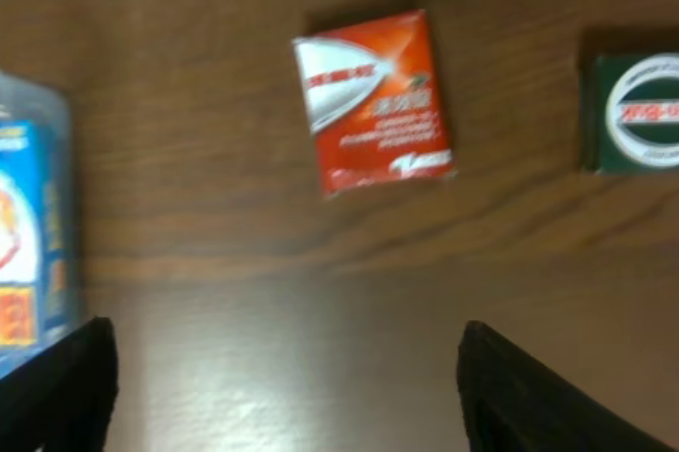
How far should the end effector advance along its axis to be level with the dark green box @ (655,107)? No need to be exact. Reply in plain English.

Roughly 166mm ahead of the tips.

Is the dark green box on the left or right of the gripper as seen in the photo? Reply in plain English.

Going by the photo, right.

